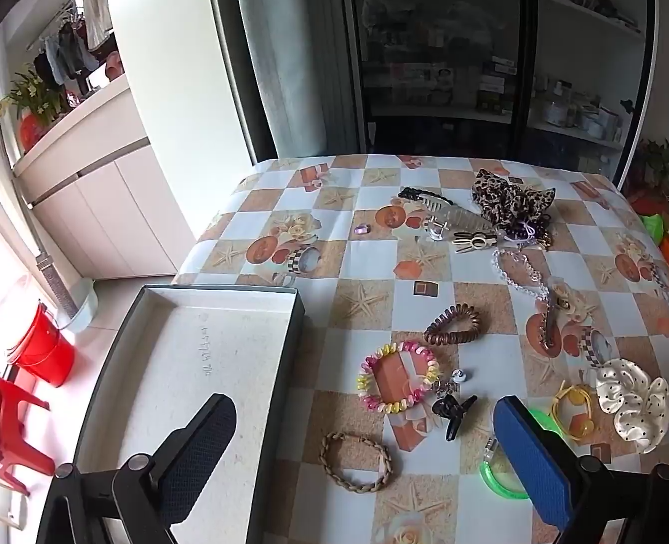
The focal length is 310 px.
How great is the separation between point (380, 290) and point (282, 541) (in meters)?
0.261

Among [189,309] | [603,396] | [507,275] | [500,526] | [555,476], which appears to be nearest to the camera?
[555,476]

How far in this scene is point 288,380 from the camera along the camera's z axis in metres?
0.261

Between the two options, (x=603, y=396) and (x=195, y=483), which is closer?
(x=195, y=483)

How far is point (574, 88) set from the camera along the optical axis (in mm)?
672

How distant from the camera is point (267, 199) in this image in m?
0.493

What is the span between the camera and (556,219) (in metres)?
0.370

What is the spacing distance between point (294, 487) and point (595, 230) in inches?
20.06

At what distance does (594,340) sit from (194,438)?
354 millimetres

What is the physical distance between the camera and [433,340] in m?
0.267

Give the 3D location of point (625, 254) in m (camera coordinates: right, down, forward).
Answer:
(0.414, -0.042, 0.297)

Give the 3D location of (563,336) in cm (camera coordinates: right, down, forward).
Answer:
(23.3, 6.0, 24.7)

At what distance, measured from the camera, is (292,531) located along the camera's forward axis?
174 mm

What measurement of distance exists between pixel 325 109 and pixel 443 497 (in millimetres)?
646

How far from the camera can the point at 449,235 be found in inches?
14.65

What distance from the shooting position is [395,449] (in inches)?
8.29

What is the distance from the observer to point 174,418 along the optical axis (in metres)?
0.246

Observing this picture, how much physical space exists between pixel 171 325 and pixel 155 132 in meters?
0.534

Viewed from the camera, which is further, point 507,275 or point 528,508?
point 507,275

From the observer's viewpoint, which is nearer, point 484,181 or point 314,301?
point 314,301

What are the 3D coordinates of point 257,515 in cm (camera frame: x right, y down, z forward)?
(-6.2, 17.5, 16.9)

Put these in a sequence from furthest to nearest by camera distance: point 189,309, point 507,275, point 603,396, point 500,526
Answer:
point 189,309
point 507,275
point 603,396
point 500,526

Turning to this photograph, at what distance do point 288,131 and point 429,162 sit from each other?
277 mm
